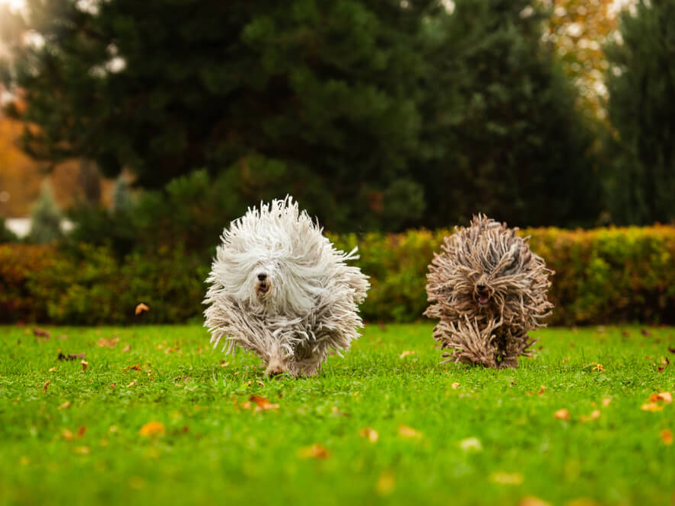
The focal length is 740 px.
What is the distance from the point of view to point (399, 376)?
678 cm

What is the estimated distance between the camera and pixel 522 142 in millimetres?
22554

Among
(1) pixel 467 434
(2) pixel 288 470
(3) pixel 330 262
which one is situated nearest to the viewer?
(2) pixel 288 470

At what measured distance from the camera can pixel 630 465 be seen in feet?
12.8

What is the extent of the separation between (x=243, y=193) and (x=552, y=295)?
614 centimetres

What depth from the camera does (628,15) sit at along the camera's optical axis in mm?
18133

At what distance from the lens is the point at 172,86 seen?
55.7ft

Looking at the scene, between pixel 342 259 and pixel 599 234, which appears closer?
pixel 342 259

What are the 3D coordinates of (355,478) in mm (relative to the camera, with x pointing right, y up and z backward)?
(85, -1091, -3550)

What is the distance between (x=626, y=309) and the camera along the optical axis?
13.5 meters

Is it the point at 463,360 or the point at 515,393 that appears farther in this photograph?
the point at 463,360

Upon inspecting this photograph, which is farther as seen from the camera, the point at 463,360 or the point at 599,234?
the point at 599,234

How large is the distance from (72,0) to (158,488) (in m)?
16.0

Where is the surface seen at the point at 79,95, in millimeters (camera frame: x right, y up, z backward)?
(-5657, 3455, -16182)

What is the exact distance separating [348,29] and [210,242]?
196 inches

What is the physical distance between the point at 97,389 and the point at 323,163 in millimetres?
11802

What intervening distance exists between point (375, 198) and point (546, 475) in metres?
13.7

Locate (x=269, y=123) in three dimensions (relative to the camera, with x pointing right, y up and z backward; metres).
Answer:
(-1.53, 2.89, -16.44)

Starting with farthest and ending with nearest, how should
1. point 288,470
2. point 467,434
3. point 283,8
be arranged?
point 283,8 → point 467,434 → point 288,470

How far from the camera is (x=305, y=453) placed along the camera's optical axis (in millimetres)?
4006

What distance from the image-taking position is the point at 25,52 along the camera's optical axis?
17386mm

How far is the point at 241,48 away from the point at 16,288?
23.5ft

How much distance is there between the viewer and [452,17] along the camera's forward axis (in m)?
18.6
